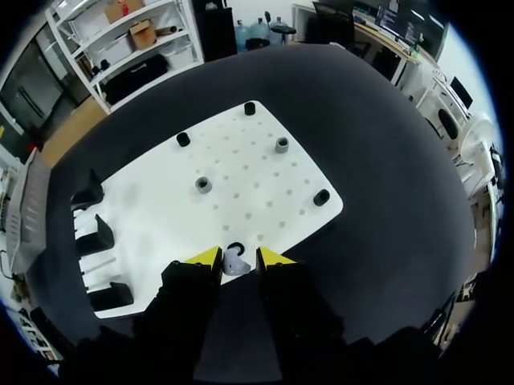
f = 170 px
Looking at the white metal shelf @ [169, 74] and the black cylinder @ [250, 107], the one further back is the white metal shelf.
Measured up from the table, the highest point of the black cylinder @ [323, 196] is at 0.018 metres.
